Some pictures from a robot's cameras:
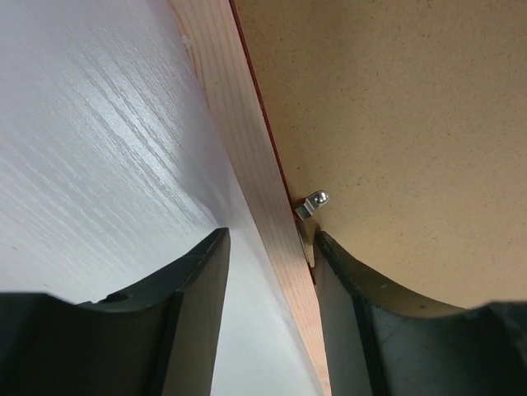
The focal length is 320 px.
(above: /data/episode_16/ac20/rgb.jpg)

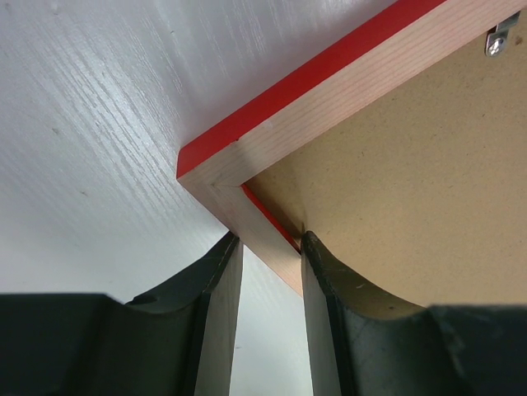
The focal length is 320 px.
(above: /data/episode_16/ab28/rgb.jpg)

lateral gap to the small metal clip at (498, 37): 0.077 meters to the right.
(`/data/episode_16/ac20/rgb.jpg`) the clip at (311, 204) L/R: Right.
